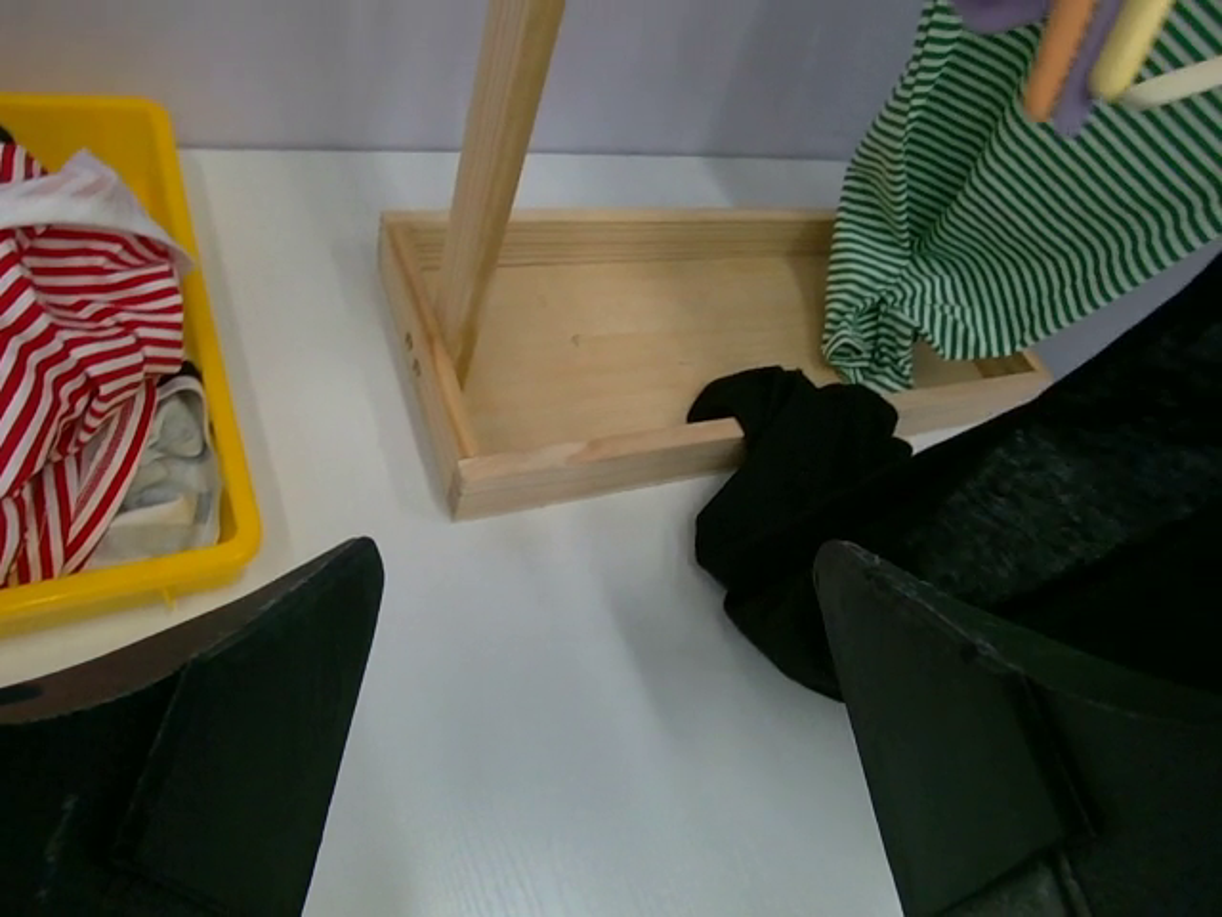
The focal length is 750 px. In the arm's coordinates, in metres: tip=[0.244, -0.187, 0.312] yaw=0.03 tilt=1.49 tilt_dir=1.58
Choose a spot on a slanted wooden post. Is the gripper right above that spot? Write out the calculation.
Slanted wooden post: pixel (482, 180)
Where the gripper would land: (435, 823)
Gap right in the image ~ -0.037 m, ignoring height (the point only appears right of the landing spot because of the viewpoint)
Gap up in the image ~ 0.272 m
Image right, in the arm's axes = (cos(yaw), sin(yaw)) = (cos(0.03), sin(0.03)) = (1.000, 0.030)
Image up, in the arm's axes = (-sin(yaw), cos(yaw)) = (-0.030, 1.000)
Move = gap right * image right + gap up * image up = -0.037 * (1.000, 0.030) + 0.272 * (-0.030, 1.000) = (-0.045, 0.271) m
Target = tip + move = (0.244, -0.187) + (-0.045, 0.271) = (0.199, 0.084) m
Length of the move = sqrt((-0.045)**2 + 0.271**2) = 0.275 m
Lined up (within 0.02 m)? 0.275 >= 0.02, so no
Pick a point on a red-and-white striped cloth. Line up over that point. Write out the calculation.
Red-and-white striped cloth: pixel (90, 297)
Where the gripper would land: (435, 823)
Gap right in the image ~ -0.213 m
Gap up in the image ~ 0.208 m
Image right, in the arm's axes = (cos(yaw), sin(yaw)) = (cos(0.03), sin(0.03)) = (1.000, 0.030)
Image up, in the arm's axes = (-sin(yaw), cos(yaw)) = (-0.030, 1.000)
Move = gap right * image right + gap up * image up = -0.213 * (1.000, 0.030) + 0.208 * (-0.030, 1.000) = (-0.219, 0.202) m
Target = tip + move = (0.244, -0.187) + (-0.219, 0.202) = (0.025, 0.015) m
Length of the move = sqrt((-0.219)**2 + 0.202**2) = 0.298 m
Lined up to begin with (within 0.02 m)? 0.298 >= 0.02, so no
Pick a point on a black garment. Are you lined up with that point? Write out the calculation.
Black garment: pixel (1041, 516)
Where the gripper would land: (435, 823)
Gap right in the image ~ 0.188 m
Gap up in the image ~ 0.077 m
Image right, in the arm's axes = (cos(yaw), sin(yaw)) = (cos(0.03), sin(0.03)) = (1.000, 0.030)
Image up, in the arm's axes = (-sin(yaw), cos(yaw)) = (-0.030, 1.000)
Move = gap right * image right + gap up * image up = 0.188 * (1.000, 0.030) + 0.077 * (-0.030, 1.000) = (0.186, 0.083) m
Target = tip + move = (0.244, -0.187) + (0.186, 0.083) = (0.430, -0.104) m
Length of the move = sqrt(0.186**2 + 0.083**2) = 0.204 m
Lined up (within 0.02 m)? 0.204 >= 0.02, so no
